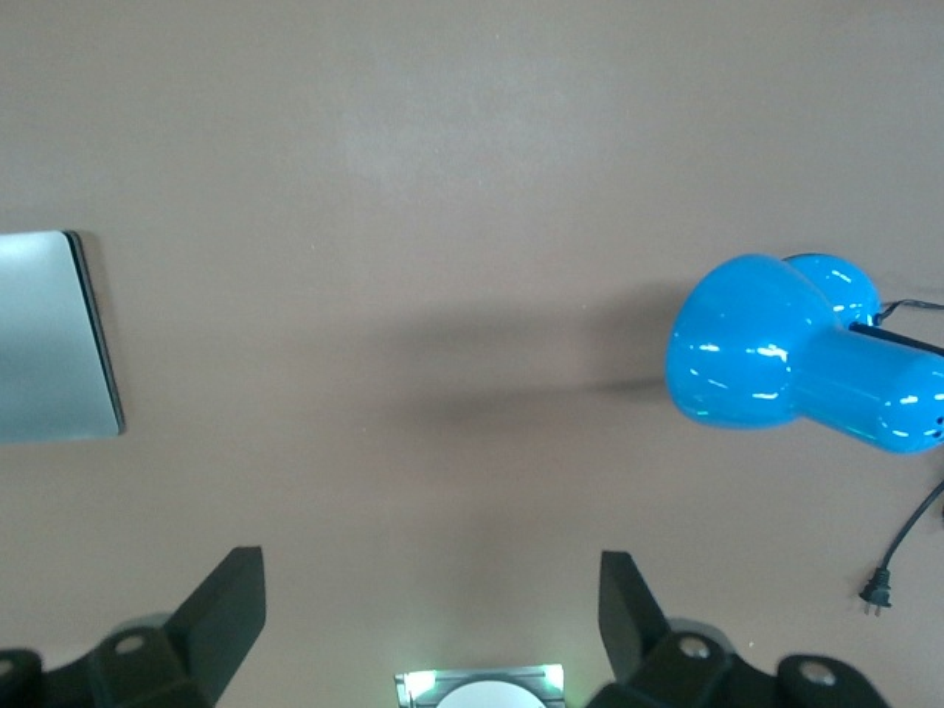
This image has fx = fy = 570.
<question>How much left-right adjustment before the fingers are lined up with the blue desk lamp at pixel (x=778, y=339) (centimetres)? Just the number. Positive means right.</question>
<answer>17.8</answer>
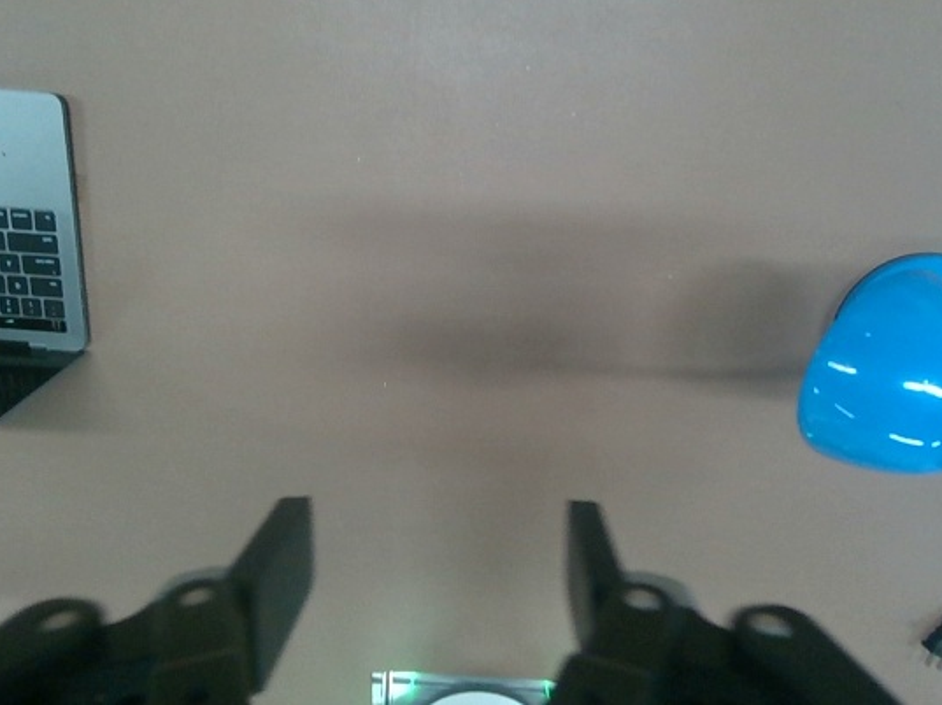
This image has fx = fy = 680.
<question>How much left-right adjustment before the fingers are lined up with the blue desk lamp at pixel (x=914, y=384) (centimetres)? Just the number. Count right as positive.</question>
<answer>21.6</answer>
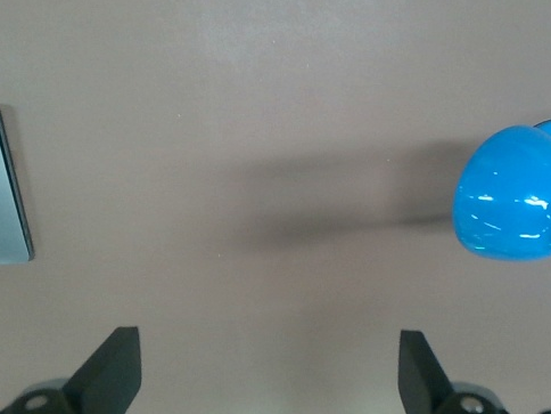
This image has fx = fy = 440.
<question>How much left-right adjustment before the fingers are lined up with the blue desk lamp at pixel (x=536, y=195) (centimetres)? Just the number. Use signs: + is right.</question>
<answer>17.9</answer>
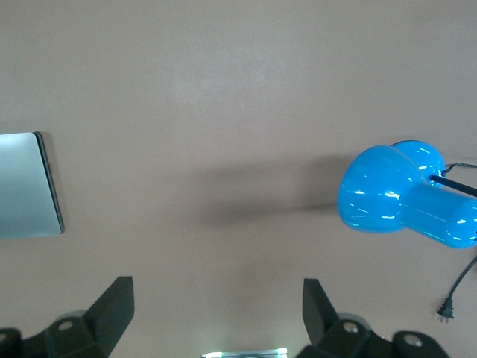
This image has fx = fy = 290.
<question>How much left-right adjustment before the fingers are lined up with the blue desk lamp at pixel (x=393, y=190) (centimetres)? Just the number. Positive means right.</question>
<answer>17.9</answer>
